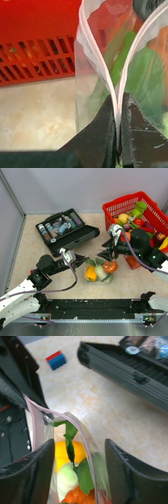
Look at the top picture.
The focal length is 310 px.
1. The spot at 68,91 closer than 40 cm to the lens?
No.
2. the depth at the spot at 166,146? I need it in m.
0.087
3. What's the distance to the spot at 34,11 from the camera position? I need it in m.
0.426
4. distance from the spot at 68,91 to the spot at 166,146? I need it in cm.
45.5
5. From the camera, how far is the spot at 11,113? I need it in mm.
538
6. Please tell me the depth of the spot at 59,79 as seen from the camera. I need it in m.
0.561
